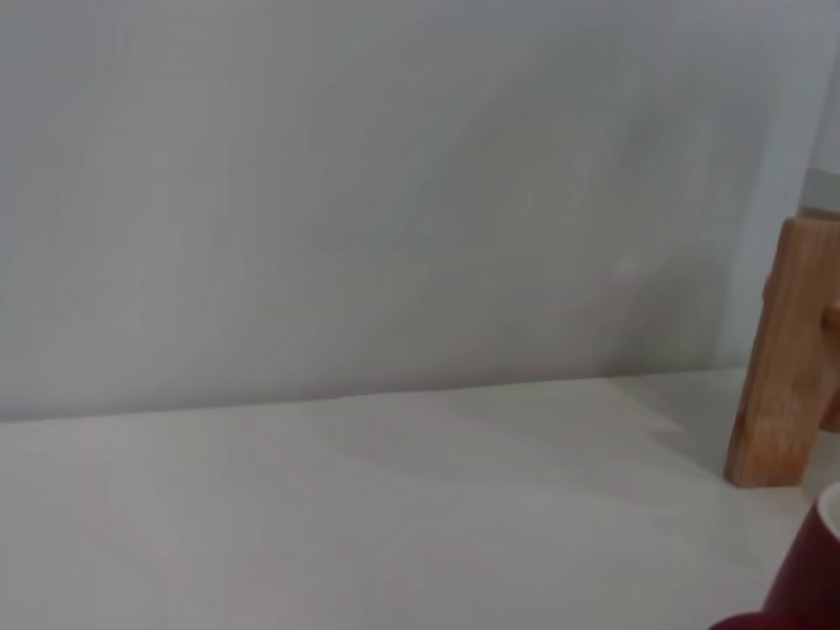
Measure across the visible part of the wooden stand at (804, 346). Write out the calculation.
Real size ≈ 14.0 cm
Edge pixels: (773, 484), (833, 221)
Size in the image = √((833 − 773)² + (484 − 221)²) = 270 px
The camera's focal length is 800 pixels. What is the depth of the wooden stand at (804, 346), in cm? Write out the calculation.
Depth = focal length × real size / size in the image = 800 × 14.0 / 270 = 41.5 cm
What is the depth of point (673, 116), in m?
0.536
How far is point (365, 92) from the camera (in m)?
0.437
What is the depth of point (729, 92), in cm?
55.1
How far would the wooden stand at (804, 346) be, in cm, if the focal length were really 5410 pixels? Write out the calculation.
Depth = focal length × real size / size in the image = 5410 × 14.0 / 270 = 280.5 cm
